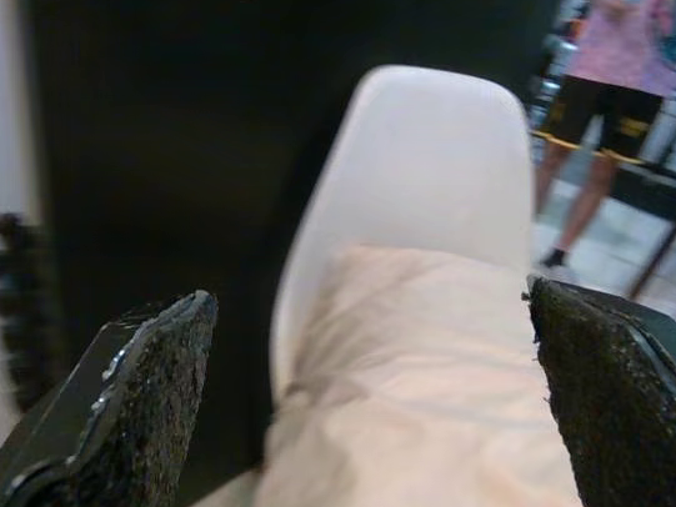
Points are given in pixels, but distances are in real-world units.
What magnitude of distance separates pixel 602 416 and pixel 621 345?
1.2cm

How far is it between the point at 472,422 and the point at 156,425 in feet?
1.308

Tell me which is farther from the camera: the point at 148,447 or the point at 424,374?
the point at 424,374

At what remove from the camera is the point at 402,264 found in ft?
2.228

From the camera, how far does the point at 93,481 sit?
5.9 centimetres

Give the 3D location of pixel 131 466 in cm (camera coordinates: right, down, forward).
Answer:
(-2.7, 2.8, 6.7)

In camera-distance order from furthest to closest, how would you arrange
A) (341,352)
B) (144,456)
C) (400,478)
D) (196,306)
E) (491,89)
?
(491,89) → (341,352) → (400,478) → (196,306) → (144,456)

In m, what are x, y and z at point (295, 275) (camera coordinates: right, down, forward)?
(-0.058, 0.030, 0.703)

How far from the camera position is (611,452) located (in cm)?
7.6

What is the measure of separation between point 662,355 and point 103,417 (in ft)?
0.239

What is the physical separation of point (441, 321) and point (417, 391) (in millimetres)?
122

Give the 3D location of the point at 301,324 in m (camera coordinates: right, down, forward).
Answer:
(-0.049, 0.095, 0.687)

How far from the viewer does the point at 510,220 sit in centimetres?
78.2

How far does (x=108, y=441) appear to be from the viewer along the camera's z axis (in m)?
0.060

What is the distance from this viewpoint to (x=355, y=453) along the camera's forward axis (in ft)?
1.305

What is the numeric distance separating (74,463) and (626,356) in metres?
0.073

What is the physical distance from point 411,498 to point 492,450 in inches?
3.24

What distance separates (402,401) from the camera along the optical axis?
44.0 cm

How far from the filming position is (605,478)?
0.256 feet

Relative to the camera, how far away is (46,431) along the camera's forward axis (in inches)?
2.38

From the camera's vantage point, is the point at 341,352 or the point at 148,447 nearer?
the point at 148,447

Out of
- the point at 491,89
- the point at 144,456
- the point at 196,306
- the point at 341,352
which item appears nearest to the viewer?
the point at 144,456
